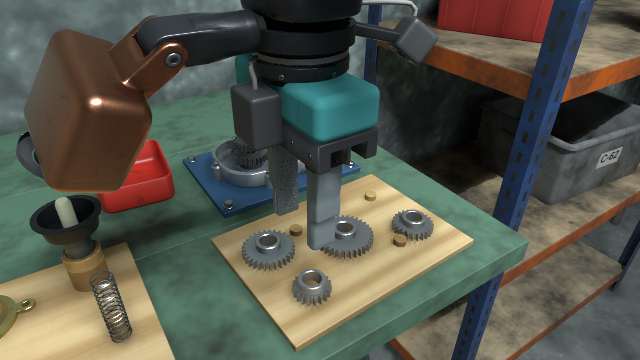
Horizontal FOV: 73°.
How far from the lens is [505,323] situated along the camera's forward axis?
1311 millimetres

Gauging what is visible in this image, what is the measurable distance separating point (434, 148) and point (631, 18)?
571 millimetres

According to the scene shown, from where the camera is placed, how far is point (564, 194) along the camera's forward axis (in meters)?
1.105

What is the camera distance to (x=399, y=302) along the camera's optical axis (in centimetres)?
39.8

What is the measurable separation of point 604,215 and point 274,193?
1.061 meters

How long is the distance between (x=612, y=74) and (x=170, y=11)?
30.19 inches

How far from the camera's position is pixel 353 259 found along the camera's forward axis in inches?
17.08

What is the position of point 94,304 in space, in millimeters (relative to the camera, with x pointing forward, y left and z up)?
(381, 200, -111)

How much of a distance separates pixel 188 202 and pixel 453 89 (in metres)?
0.946

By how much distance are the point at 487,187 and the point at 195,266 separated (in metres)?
0.945

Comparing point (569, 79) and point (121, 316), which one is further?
point (569, 79)

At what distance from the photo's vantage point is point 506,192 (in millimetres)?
775

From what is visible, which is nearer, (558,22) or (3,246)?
(3,246)

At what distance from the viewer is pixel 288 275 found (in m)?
0.414

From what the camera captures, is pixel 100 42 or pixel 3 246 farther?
pixel 3 246

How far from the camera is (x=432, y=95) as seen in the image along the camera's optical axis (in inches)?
47.35

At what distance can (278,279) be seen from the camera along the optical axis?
409mm

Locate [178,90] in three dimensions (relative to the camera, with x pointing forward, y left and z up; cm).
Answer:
(79.7, 26.3, 16.6)

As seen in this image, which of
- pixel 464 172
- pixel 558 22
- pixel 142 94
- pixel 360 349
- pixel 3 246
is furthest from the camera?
pixel 464 172

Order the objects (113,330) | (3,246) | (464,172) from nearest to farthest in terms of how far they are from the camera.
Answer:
1. (113,330)
2. (3,246)
3. (464,172)

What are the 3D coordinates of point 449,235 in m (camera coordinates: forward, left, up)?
(0.467, -0.141, -0.060)

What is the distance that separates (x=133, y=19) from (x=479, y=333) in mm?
942

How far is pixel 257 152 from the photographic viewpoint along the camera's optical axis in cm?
56.2
